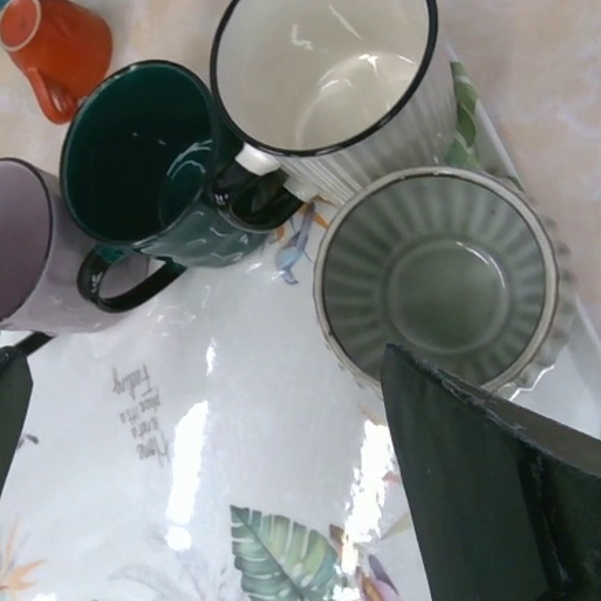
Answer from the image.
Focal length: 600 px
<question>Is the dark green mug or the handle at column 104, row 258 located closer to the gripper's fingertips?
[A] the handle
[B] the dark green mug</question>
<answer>[A]</answer>
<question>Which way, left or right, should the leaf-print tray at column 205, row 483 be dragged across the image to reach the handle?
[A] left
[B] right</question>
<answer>[A]</answer>
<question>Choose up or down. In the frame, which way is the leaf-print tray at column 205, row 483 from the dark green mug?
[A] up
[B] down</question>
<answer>[B]</answer>
